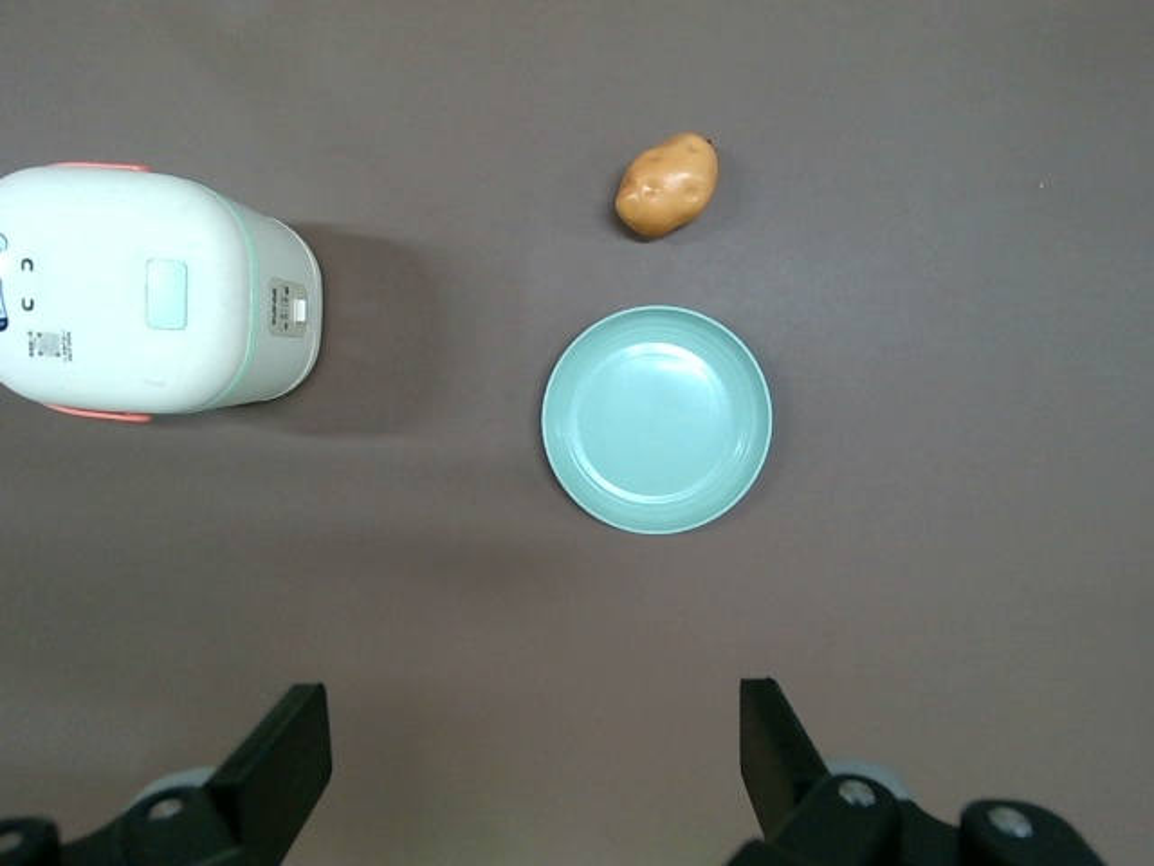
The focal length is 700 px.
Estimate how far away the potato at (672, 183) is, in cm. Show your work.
Real size ≈ 8.7 cm
Endpoints: (619, 212), (716, 160)
Size in the image = sqrt((716 - 619)^2 + (212 - 160)^2) = 110 px
Distance = focal length * real size / size in the image = 700 * 8.7 / 110 = 55.4 cm
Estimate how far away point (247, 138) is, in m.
0.612
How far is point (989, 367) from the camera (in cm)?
60.5
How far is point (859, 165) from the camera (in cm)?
59.3
